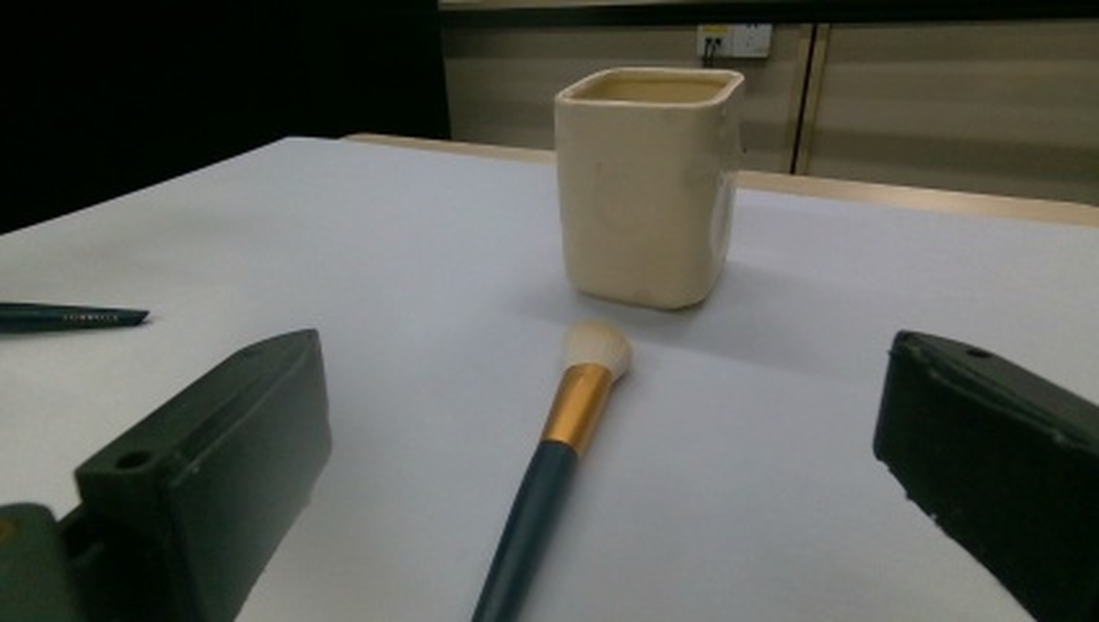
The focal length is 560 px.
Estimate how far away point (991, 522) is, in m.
0.070
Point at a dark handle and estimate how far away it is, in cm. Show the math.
Location: (540, 498)
Opposite edges: (507, 527), (545, 542)
Span in the image = √((545 − 507)² + (542 − 527)²) = 41 px
Physical span ≈ 1.3 cm
Depth = focal length × physical span ÷ span in the image = 560 × 1.3 ÷ 41 = 17.8 cm
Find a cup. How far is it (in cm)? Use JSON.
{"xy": [646, 123], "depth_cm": 24.7}
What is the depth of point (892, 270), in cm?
32.2
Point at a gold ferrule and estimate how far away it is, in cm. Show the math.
Location: (584, 382)
Opposite edges: (554, 398), (599, 413)
Span in the image = √((599 − 554)² + (413 − 398)²) = 47 px
Physical span ≈ 1.9 cm
Depth = focal length × physical span ÷ span in the image = 560 × 1.9 ÷ 47 = 22.6 cm
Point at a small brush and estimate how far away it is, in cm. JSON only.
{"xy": [597, 345], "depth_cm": 25.0}
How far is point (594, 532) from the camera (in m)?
0.192
